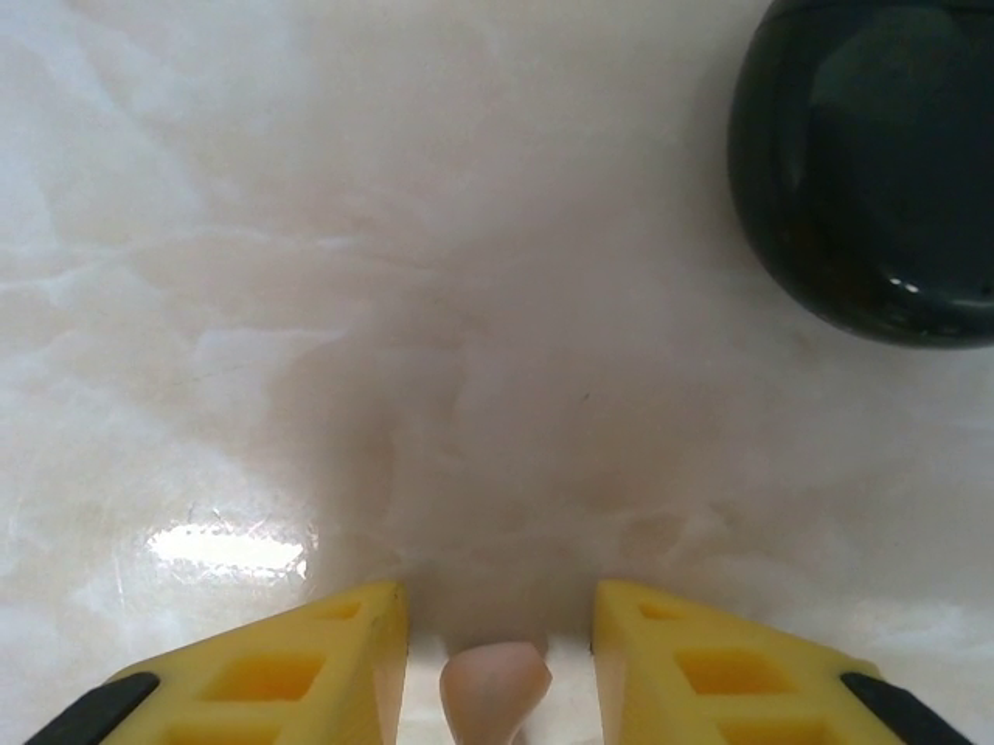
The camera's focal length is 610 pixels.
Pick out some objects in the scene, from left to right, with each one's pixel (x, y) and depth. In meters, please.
- pink object: [486, 693]; 0.087 m
- black plastic case: [861, 135]; 0.061 m

